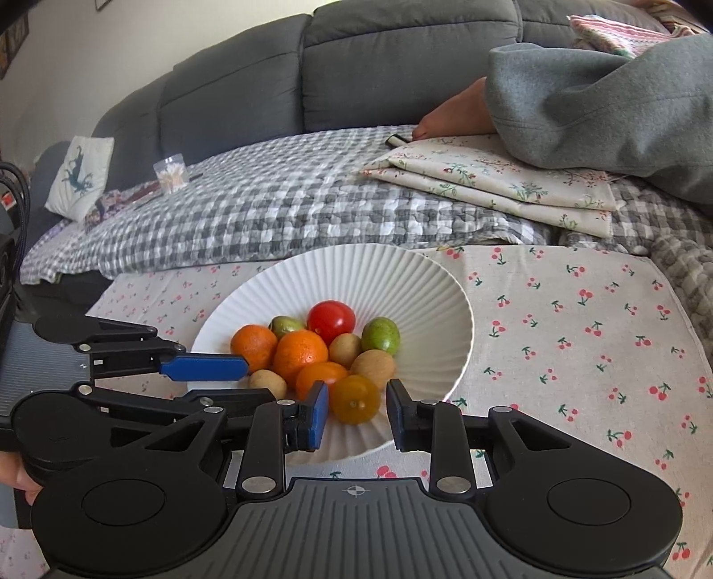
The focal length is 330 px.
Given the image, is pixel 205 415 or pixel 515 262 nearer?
pixel 205 415

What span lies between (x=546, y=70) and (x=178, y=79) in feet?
3.964

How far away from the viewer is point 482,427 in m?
0.085

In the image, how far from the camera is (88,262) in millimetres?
568

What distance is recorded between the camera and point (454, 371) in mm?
187

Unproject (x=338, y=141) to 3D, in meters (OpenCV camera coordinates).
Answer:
(-0.042, -0.360, 0.659)

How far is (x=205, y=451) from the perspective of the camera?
6.6 centimetres

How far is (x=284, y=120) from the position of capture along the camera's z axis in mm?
819

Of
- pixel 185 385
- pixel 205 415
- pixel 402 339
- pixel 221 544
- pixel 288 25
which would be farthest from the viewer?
pixel 288 25

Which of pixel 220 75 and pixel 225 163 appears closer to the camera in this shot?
pixel 225 163

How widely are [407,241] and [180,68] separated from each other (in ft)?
4.063

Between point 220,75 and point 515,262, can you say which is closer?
point 515,262

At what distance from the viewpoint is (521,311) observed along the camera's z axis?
25.8 centimetres

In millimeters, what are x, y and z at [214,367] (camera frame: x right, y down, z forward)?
(-92, 39, 198)

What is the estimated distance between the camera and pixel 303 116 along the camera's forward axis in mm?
829

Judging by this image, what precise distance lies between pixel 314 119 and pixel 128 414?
87.5 centimetres

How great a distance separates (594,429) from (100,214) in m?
1.197

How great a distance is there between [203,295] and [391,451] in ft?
0.989

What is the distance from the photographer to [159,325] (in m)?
0.362

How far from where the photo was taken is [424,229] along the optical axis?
1.120ft

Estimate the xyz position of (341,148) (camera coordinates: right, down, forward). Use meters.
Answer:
(-0.032, -0.314, 0.607)

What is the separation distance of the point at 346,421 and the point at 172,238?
435 mm

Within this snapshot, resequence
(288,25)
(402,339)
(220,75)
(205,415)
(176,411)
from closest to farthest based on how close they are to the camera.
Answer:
(205,415) → (176,411) → (402,339) → (288,25) → (220,75)
